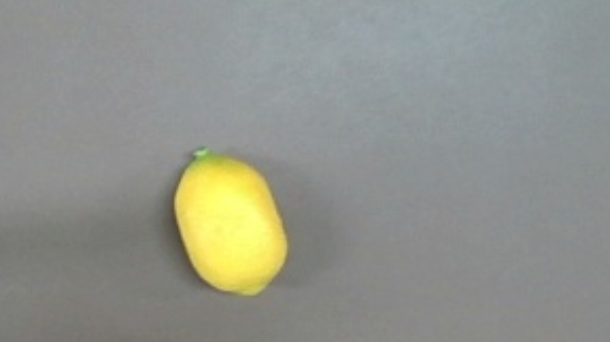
What would you say the width of the lemon at [228, 217] is, in inches?
2.3

What is the length of the lemon at [228, 217] at its widest or tallest, whichever is longer, in inches?
3.6

